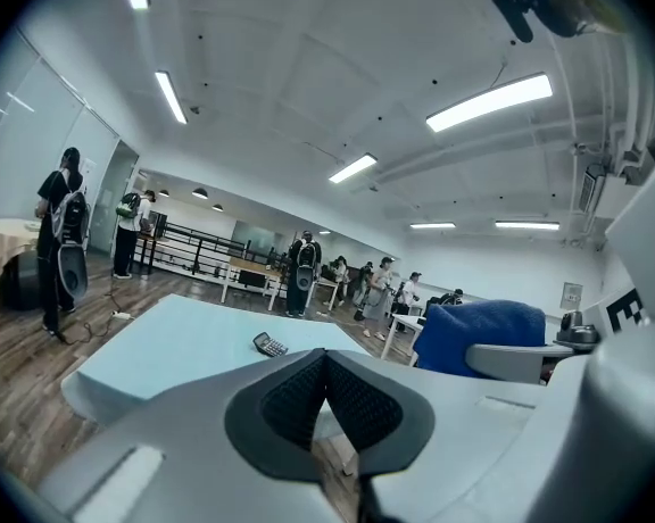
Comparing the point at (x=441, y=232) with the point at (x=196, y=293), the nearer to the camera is the point at (x=196, y=293).
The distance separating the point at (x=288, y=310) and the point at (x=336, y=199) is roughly 3.2 m.
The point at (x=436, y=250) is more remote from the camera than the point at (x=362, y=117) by 2.6 m.
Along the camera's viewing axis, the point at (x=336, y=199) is 4.6 m out.
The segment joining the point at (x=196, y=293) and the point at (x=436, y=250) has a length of 6.2 m.
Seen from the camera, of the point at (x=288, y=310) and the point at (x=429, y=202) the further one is the point at (x=429, y=202).
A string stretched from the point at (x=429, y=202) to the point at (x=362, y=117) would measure 2.6 m.
